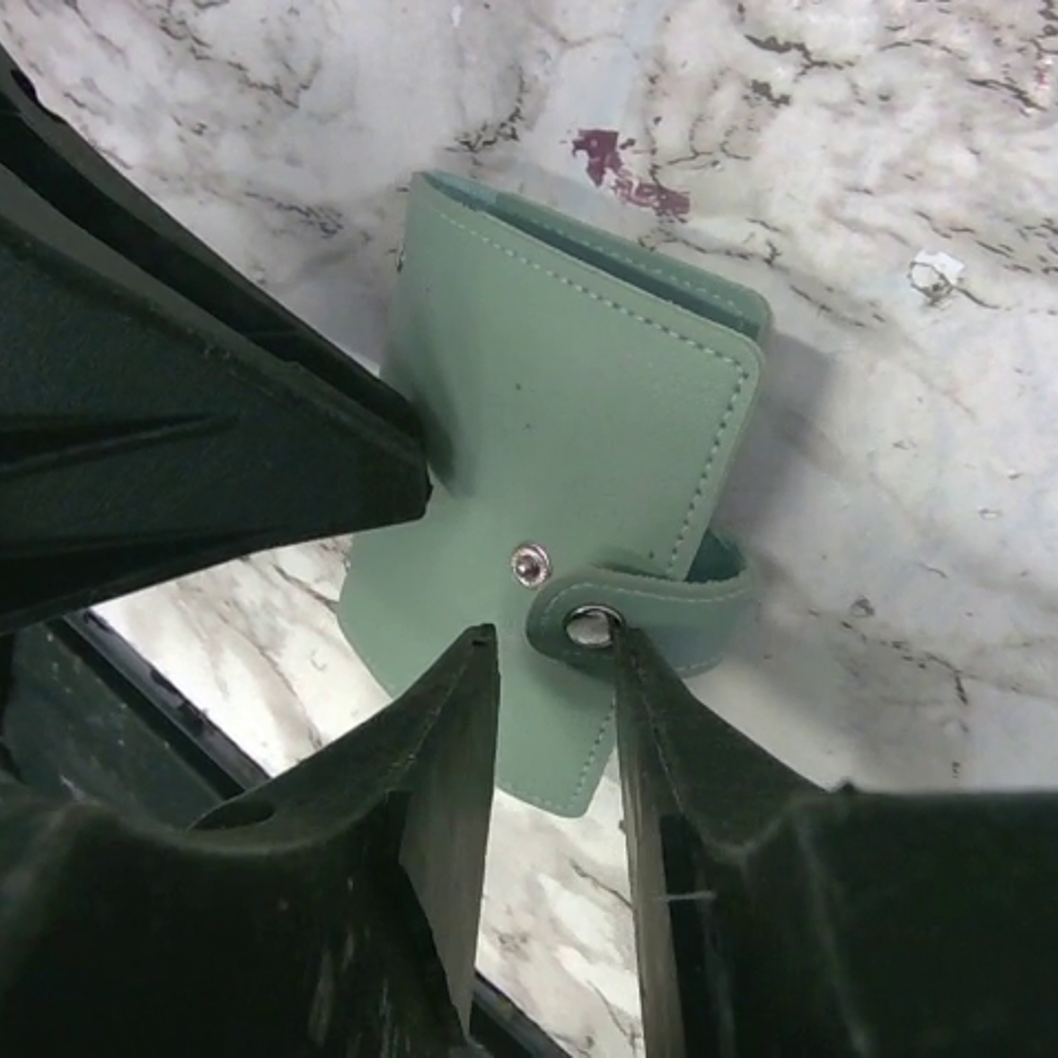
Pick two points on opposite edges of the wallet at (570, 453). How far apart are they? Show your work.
Actual span ~ 10.8 cm
Opposite edges: (513, 792), (608, 236)
Apparent span = sqrt((608 - 513)**2 + (792 - 236)**2) = 564 px
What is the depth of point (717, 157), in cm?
14.1
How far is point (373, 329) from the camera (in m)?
0.192
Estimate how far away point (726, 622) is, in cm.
14.8
